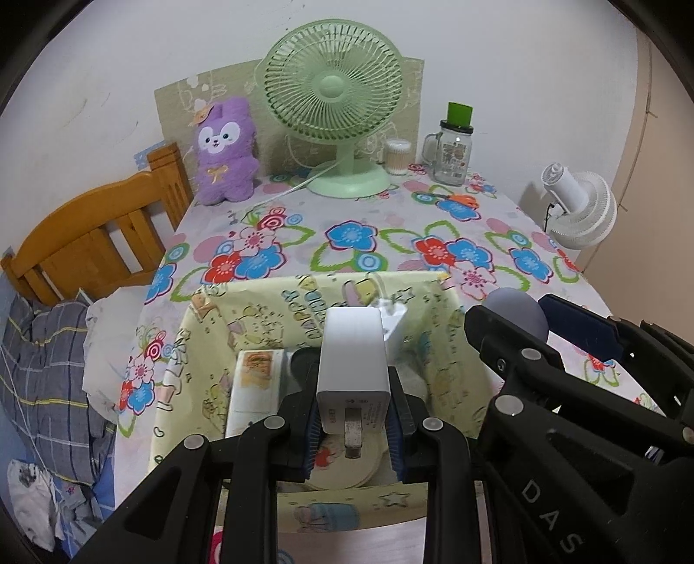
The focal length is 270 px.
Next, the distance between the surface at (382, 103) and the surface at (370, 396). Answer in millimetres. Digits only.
395
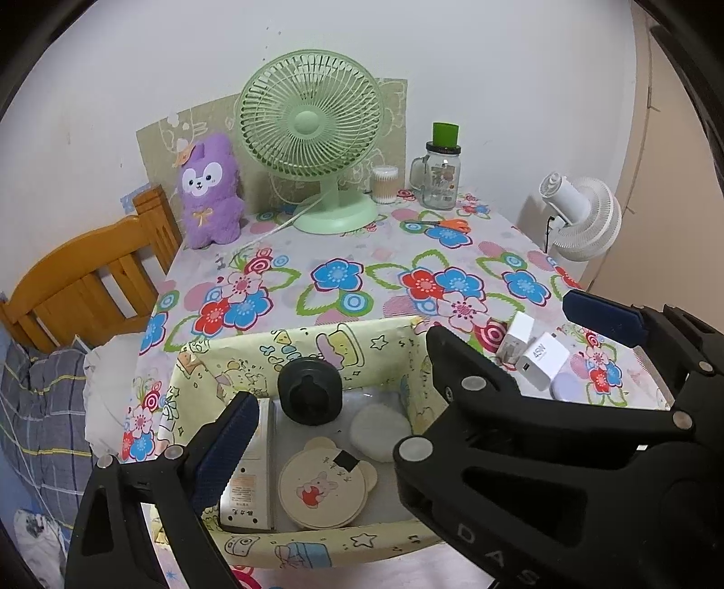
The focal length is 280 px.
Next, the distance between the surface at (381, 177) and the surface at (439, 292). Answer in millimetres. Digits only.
316
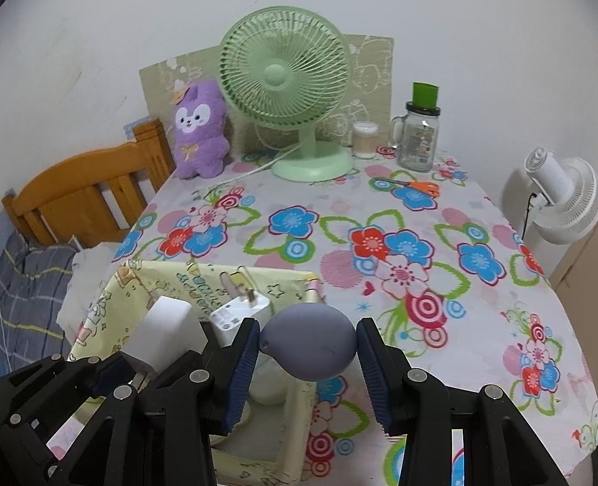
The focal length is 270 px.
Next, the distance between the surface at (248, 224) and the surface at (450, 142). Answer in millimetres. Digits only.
576
